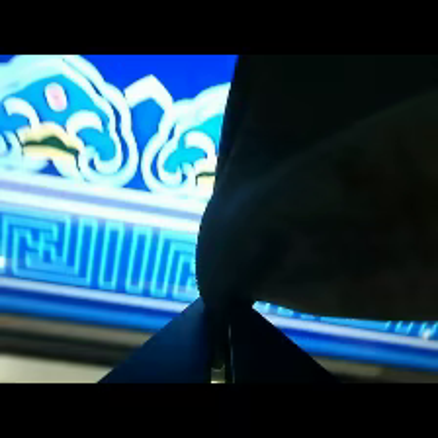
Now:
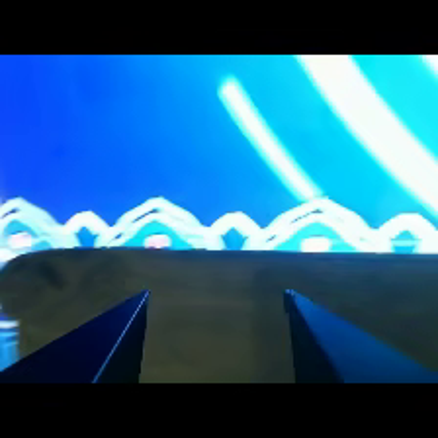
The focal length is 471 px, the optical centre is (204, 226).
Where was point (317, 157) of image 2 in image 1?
out of view
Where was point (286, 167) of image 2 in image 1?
out of view
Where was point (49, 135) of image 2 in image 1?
out of view
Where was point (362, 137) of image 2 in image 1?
out of view
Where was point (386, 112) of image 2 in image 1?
out of view
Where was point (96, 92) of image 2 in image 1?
out of view
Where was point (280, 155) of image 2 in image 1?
out of view
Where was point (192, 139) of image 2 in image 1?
out of view
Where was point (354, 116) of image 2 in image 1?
out of view
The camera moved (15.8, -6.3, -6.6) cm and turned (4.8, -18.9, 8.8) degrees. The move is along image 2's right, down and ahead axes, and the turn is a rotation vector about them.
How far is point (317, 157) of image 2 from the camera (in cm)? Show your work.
Same point in image 1: out of view, so can't triangulate
Depth by eye ≈ 26.0 cm
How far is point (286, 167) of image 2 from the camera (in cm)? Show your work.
Same point in image 1: out of view, so can't triangulate
Depth by eye ≈ 26.7 cm
